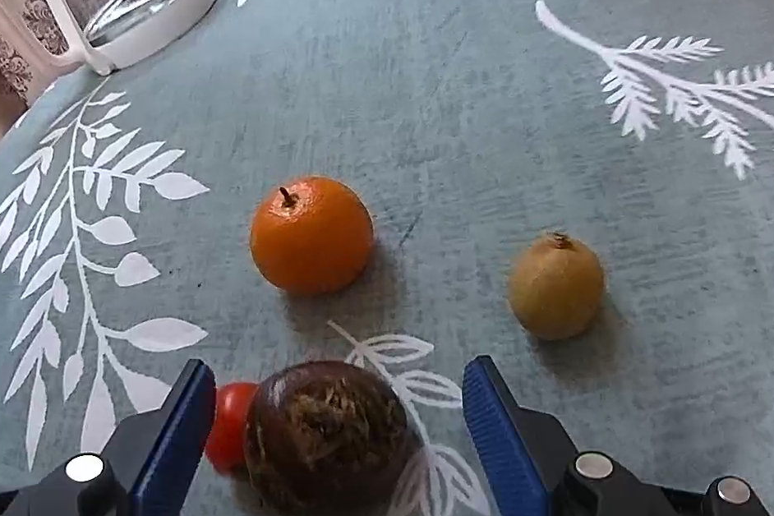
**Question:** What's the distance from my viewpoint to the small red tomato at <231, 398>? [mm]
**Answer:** Somewhere near 132 mm.

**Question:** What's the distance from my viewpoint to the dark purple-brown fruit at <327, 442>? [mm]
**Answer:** Somewhere near 109 mm.

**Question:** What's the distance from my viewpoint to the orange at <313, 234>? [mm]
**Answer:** Somewhere near 156 mm.

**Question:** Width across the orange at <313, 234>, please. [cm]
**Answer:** Somewhere near 4.0 cm.

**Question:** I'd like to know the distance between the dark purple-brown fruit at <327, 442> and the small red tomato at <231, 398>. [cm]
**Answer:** Around 3.6 cm, point to point.

